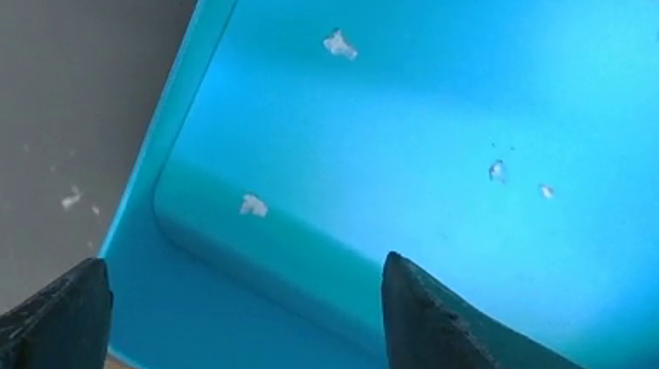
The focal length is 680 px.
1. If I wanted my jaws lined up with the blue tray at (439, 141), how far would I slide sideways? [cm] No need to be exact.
right by 6 centimetres
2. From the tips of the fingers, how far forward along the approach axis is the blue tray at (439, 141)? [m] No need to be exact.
0.06 metres
